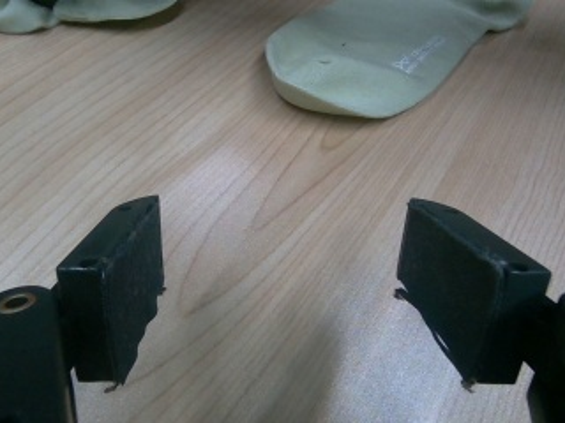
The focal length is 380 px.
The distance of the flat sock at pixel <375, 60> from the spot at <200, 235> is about 0.130 m.
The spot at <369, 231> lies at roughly 0.145 m from the camera.
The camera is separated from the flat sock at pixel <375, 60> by 0.198 m.
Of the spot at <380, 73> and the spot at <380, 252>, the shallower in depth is the spot at <380, 252>.
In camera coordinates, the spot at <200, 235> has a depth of 0.132 m.
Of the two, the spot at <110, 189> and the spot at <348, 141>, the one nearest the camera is the spot at <110, 189>.
